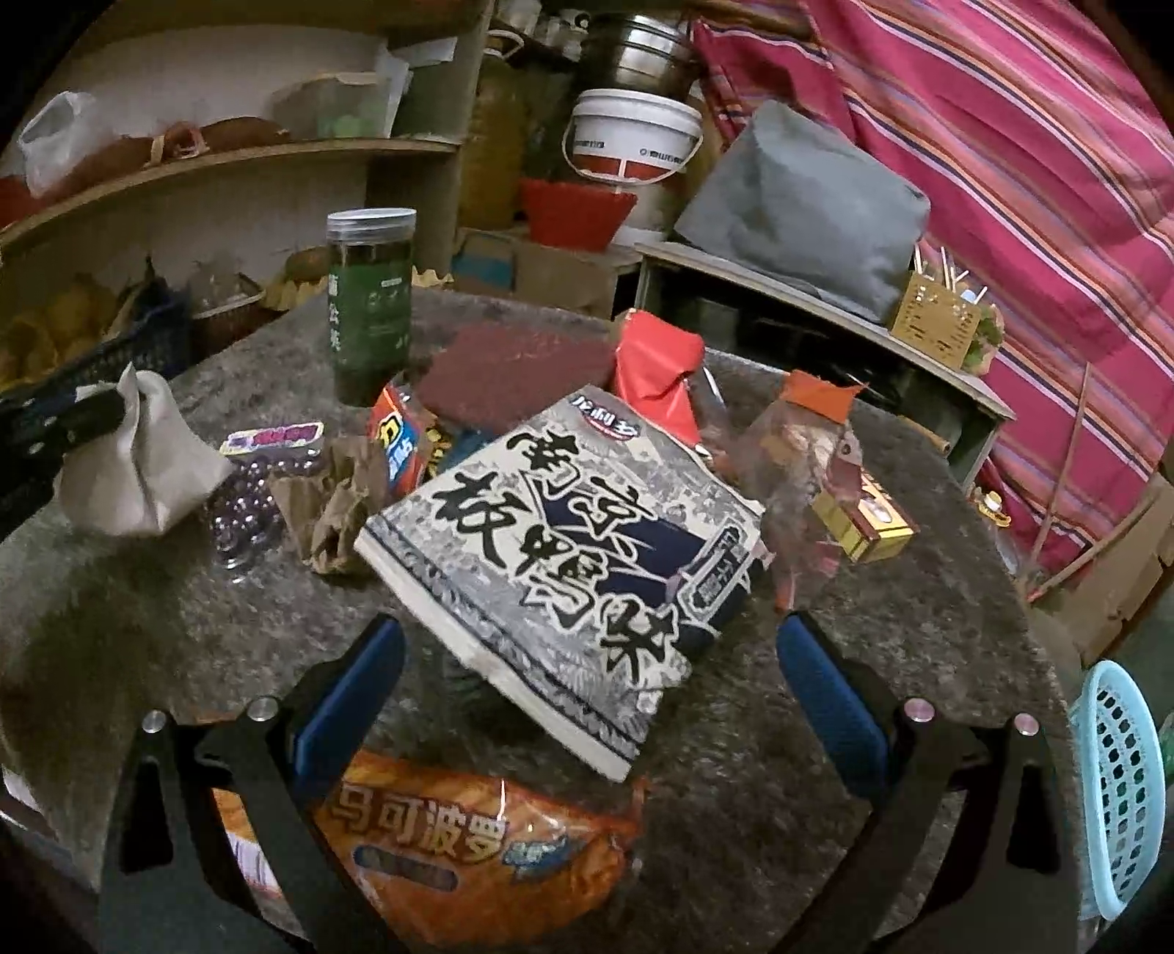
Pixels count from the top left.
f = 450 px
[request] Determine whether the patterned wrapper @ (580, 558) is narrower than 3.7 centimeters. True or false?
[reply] false
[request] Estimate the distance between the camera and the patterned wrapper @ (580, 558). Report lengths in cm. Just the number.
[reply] 12.2
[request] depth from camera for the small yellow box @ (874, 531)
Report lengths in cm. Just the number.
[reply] 22.3
